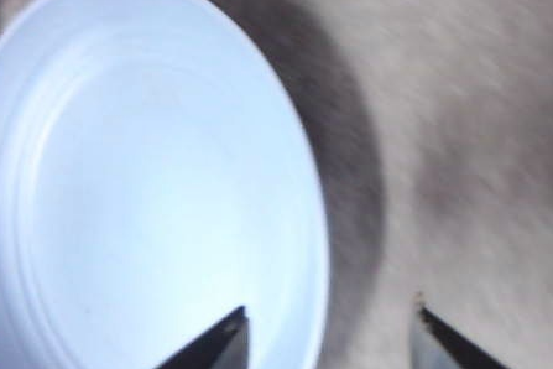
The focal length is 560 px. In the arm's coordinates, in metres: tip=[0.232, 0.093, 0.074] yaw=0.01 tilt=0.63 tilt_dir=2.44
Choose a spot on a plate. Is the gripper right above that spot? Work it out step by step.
Plate: pixel (137, 198)
Spot straight below the gripper: (432, 308)
Offset right in the picture ≈ -0.128 m
Offset up in the picture ≈ 0.037 m
Picture right, in the arm's axes = (cos(yaw), sin(yaw)) = (cos(0.01), sin(0.01)) = (1.000, 0.010)
Picture up, in the arm's axes = (-sin(yaw), cos(yaw)) = (-0.010, 1.000)
Move = offset right × picture right + offset up × picture up = -0.128 × (1.000, 0.010) + 0.037 × (-0.010, 1.000) = (-0.128, 0.036) m
New position = tip + move = (0.232, 0.093) + (-0.128, 0.036) = (0.104, 0.129) m
Distance to move = √((-0.128)² + 0.036²) = 0.133 m
Lined up (within 0.02 m)? 0.133 ≥ 0.02, so no
